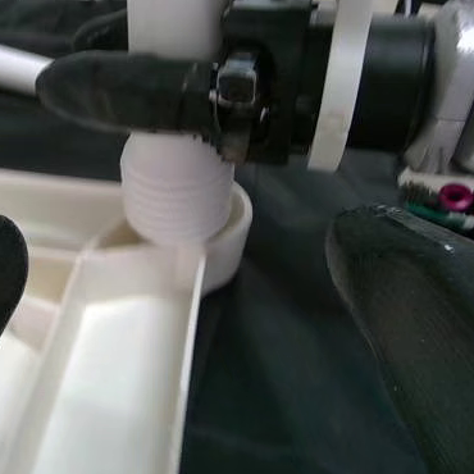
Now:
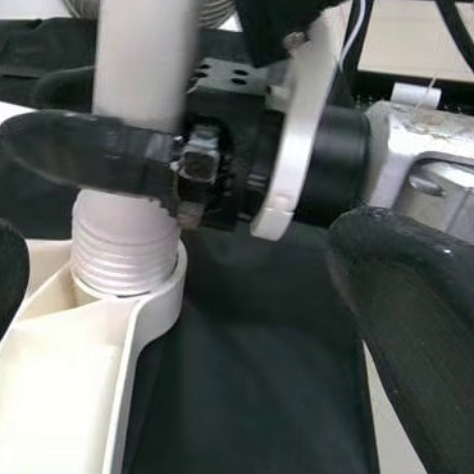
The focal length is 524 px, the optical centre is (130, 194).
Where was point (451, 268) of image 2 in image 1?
on the gripper
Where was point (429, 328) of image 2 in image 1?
on the gripper
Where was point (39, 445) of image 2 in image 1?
[103, 371]
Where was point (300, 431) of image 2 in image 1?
[364, 383]
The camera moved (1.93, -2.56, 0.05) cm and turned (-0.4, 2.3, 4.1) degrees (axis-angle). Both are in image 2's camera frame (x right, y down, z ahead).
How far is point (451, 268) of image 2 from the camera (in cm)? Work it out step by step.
Match in image 1: it moves with the camera, so can't triangulate
Estimated depth ≈ 7.1 cm
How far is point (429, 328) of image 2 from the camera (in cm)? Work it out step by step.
Match in image 1: it moves with the camera, so can't triangulate
Estimated depth ≈ 7.2 cm
